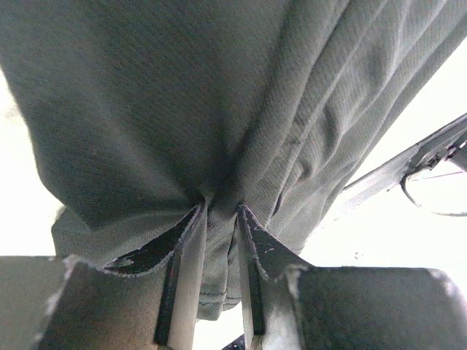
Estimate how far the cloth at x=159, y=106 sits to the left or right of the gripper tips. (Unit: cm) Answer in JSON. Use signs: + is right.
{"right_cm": -2}
